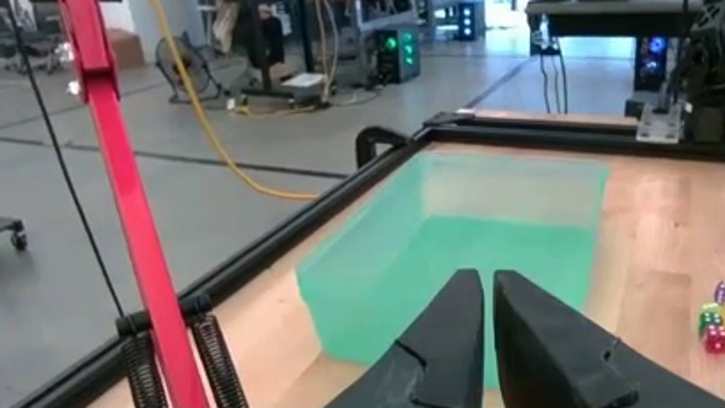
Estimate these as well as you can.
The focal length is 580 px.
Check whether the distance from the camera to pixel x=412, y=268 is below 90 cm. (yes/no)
yes
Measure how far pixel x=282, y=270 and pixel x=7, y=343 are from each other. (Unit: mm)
1786 mm
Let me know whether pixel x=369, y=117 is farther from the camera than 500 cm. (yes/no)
no
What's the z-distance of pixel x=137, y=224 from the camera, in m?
0.228 m
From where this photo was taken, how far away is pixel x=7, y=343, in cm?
192.9 cm
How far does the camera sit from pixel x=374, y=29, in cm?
436.6 cm
